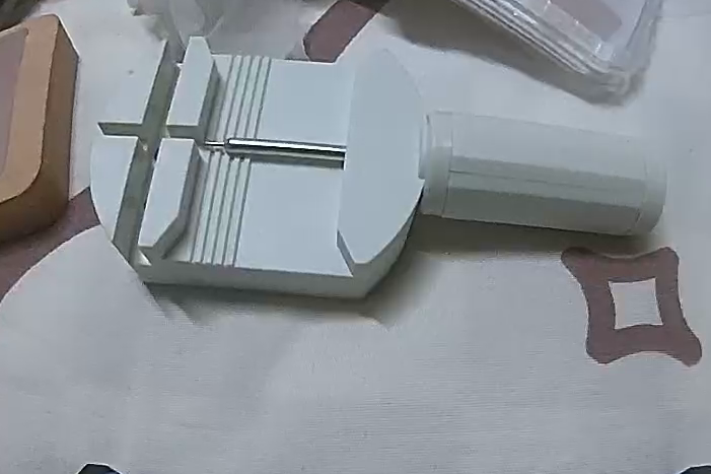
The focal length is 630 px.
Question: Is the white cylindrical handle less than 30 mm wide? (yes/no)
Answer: yes

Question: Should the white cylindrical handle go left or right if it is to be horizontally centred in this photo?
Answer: left

